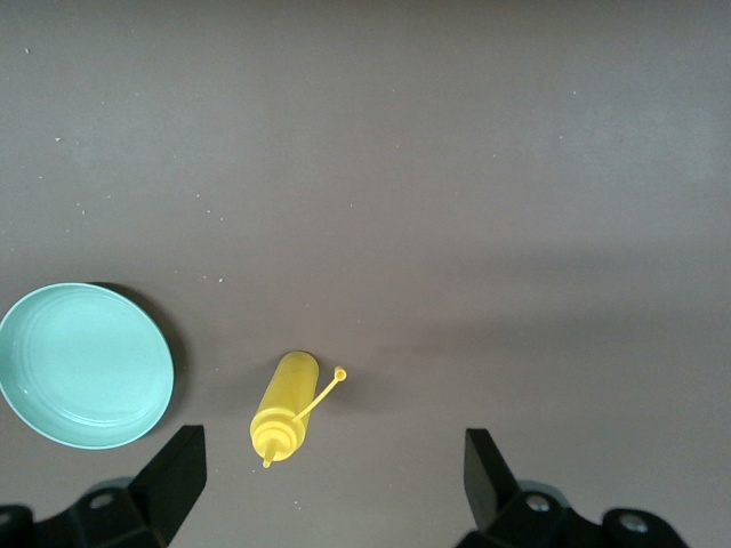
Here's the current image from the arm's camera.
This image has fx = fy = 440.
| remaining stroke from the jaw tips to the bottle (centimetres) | 21.0 |
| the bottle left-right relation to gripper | left |
